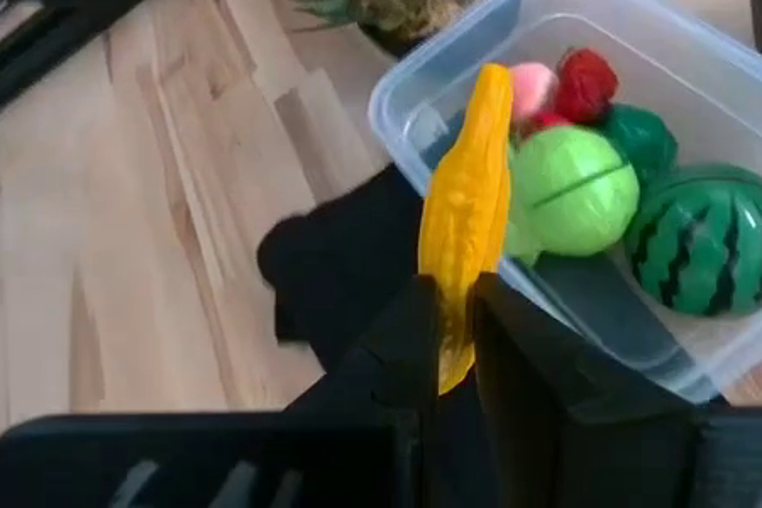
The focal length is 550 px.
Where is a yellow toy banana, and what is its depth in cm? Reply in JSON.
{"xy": [463, 222], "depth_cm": 10.6}
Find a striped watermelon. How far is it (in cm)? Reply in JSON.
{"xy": [712, 231], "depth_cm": 19.6}
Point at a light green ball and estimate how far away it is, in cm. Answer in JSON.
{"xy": [576, 180], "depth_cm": 20.3}
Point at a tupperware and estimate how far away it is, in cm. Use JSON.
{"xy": [749, 117], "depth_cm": 20.9}
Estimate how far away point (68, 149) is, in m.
0.475
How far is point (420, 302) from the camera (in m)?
0.091
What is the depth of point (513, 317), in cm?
8.4
